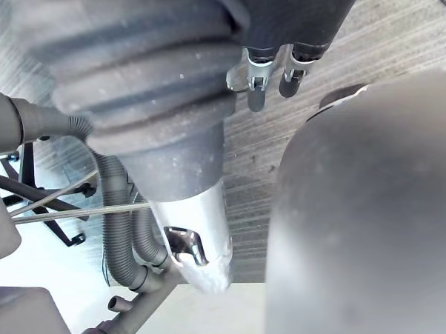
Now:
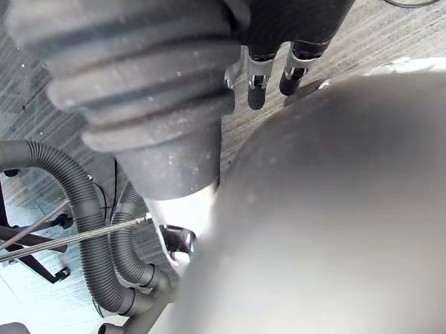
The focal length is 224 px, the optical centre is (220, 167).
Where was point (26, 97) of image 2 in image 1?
hidden
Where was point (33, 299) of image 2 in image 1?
[49, 258]
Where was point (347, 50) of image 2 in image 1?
[399, 55]
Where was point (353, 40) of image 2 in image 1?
[408, 44]
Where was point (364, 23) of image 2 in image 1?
[423, 28]
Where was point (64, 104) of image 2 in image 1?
on the gripper
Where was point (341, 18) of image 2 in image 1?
on the gripper
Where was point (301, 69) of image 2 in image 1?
on the gripper
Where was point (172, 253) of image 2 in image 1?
on the gripper
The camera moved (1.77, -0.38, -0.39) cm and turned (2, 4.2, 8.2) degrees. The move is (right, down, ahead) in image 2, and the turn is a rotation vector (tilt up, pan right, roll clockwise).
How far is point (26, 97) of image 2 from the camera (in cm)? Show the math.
In image 1: hidden, so can't triangulate
Depth ≈ 83.8 cm
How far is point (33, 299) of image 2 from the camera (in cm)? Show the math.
In image 1: (49, 258)
Lens distortion: small
Without the rotation = (49, 258) rotated by (-2, -4.2, -8.2) degrees = (35, 300)
Shift in x = 35 - 33 = 2 px, too small to triangulate
Depth ≈ 116.5 cm
